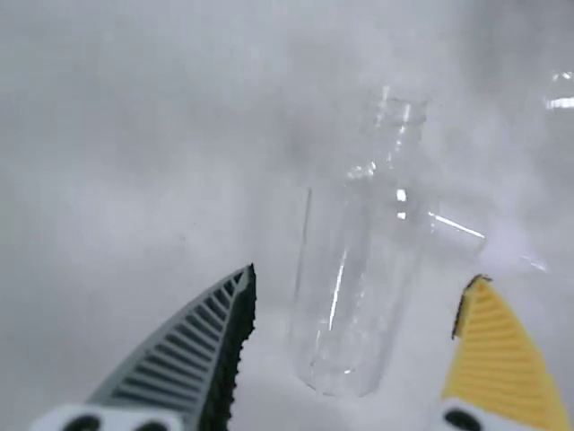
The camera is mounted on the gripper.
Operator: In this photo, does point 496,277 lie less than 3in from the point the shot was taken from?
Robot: no
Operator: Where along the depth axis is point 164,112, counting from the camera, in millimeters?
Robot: 143
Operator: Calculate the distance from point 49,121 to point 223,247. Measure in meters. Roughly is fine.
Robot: 0.08
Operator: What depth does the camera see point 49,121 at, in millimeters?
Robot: 144
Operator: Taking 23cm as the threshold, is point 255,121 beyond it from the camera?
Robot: no
